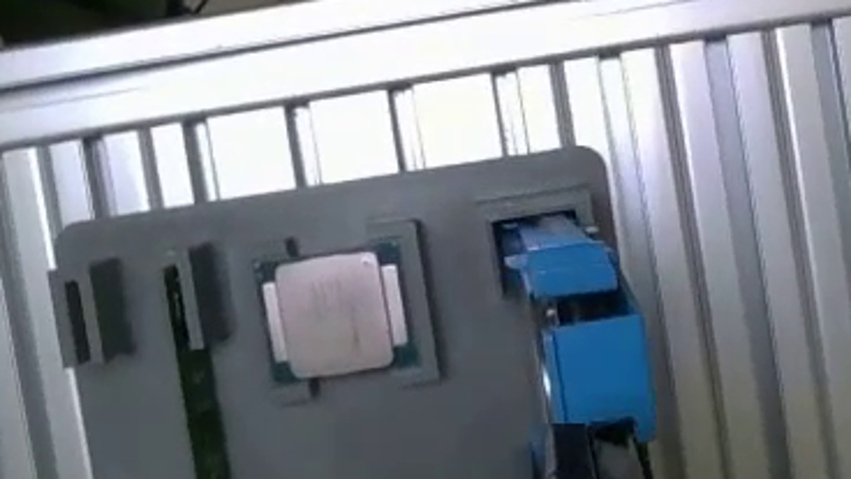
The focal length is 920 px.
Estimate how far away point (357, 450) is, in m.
0.335
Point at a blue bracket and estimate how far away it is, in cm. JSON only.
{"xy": [593, 336], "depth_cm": 18.8}
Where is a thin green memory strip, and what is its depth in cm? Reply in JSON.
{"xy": [197, 373], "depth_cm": 32.3}
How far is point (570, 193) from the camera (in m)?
0.327
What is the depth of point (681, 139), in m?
0.343
